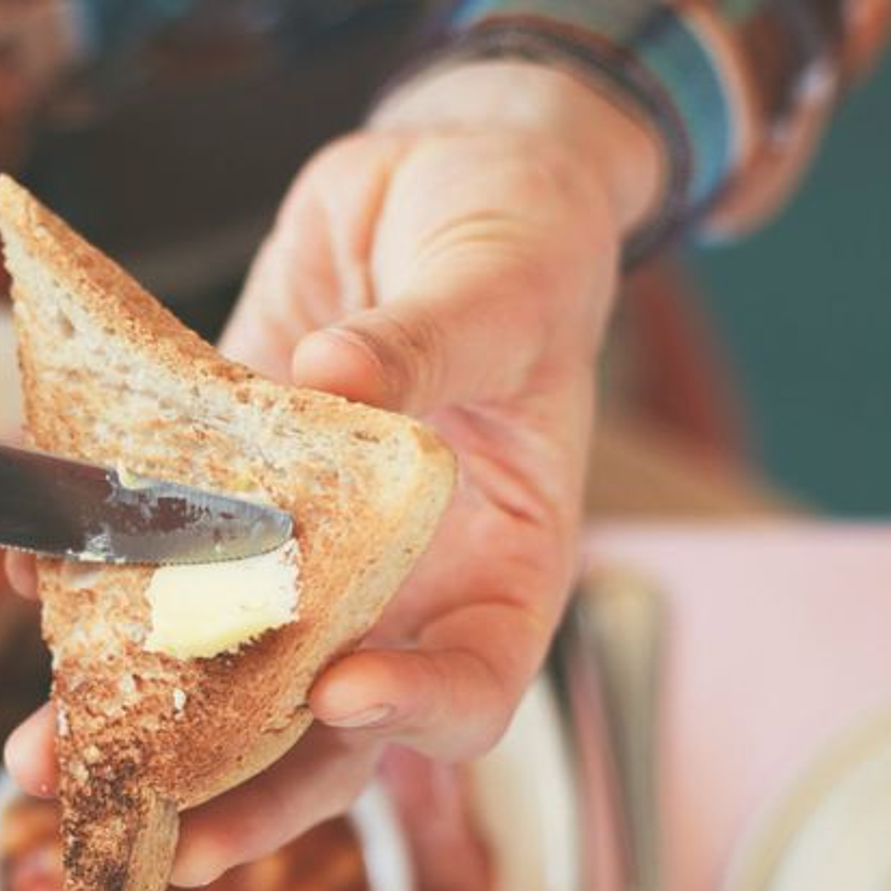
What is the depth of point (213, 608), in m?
0.414
